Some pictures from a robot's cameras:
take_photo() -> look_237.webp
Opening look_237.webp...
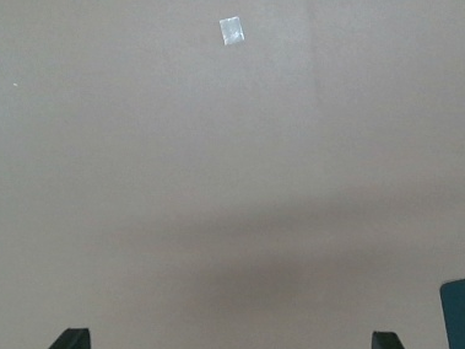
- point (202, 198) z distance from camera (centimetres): 60.3
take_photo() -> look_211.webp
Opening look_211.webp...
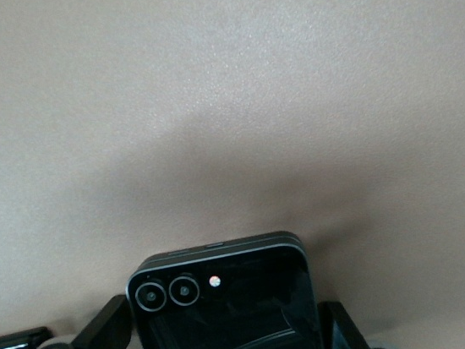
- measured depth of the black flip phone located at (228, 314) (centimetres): 12.2
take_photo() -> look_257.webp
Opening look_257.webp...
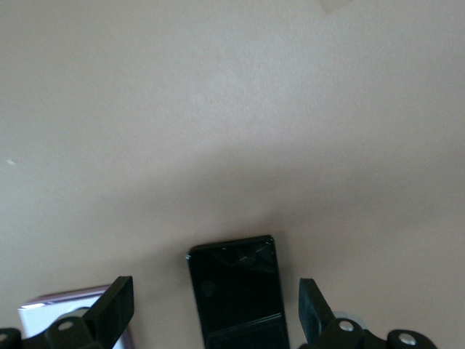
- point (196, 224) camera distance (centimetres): 23.1
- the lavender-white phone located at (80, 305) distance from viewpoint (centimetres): 22.7
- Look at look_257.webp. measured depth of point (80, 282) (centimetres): 23.9
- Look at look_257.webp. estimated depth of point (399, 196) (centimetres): 22.5
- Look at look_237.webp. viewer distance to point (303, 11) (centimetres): 55.7
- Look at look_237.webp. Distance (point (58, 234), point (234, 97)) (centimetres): 28.9
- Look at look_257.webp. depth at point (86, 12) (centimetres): 20.7
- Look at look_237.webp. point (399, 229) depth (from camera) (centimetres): 58.2
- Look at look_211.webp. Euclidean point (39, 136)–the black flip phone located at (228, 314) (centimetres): 10.3
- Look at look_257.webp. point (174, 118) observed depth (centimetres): 21.8
